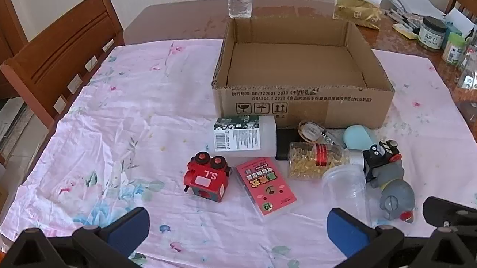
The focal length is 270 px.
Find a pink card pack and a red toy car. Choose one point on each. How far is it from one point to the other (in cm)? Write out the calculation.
Pink card pack: pixel (267, 187), depth ~ 31.8 cm
Red toy car: pixel (208, 174), depth ~ 31.3 cm
Difference in the image plane ~ 7.1 cm
Depth difference = 31.8 - 31.3 = 0.5 cm
Straight-line distance = sqrt(difference in the image plane**2 + depth difference**2) = sqrt(7.1**2 + 0.5**2) = 7.1 cm
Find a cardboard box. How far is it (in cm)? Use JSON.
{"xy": [293, 69], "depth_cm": 46.8}
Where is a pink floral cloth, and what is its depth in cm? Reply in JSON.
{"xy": [123, 146], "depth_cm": 37.6}
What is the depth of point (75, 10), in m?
0.539
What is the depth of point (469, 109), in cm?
37.8
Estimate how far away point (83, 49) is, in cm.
58.8
